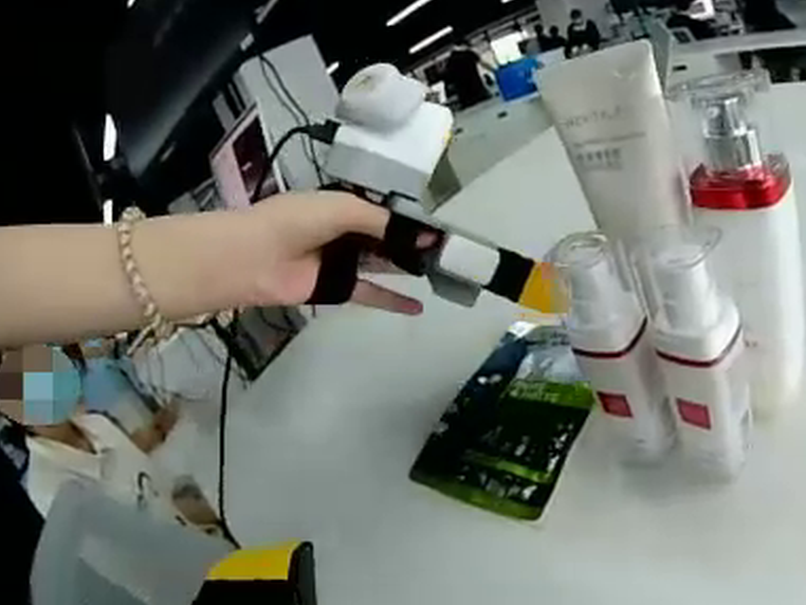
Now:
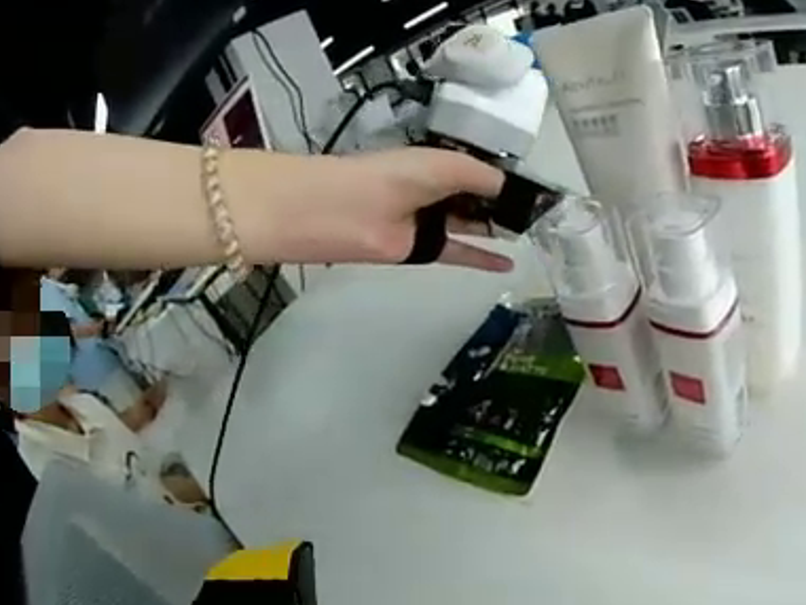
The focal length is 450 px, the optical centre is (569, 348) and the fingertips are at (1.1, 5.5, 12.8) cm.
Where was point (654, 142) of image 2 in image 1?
[657, 175]
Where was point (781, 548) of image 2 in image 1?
[786, 568]
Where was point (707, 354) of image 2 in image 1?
[711, 381]
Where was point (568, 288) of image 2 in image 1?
[575, 320]
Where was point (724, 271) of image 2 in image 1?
[726, 301]
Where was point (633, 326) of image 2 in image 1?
[640, 355]
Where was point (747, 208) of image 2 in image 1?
[748, 237]
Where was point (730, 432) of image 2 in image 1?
[736, 455]
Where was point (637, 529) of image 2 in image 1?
[646, 552]
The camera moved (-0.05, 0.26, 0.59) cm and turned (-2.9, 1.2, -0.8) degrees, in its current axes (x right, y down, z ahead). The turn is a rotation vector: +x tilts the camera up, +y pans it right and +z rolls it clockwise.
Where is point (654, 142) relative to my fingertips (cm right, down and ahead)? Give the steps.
Same point in image 1: (657, 175)
Lens distortion: too large to triangulate
Depth by eye ≈ 16.5 cm
Right of the camera ≈ 3.4 cm
Down from the camera ≈ -8.3 cm
Offset = (right, down, depth) - fingertips = (3.4, -8.3, 16.5) - (1.1, 5.5, 12.8) = (2.3, -13.8, 3.7) cm
Between the fingers? no
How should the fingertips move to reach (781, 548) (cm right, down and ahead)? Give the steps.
Same point in image 1: (786, 568)
Lens distortion: too large to triangulate
Depth by eye ≈ 15.9 cm
Right of the camera ≈ 8.9 cm
Down from the camera ≈ 8.4 cm
Offset = (right, down, depth) - fingertips = (8.9, 8.4, 15.9) - (1.1, 5.5, 12.8) = (7.8, 2.9, 3.1) cm
Between the fingers? no
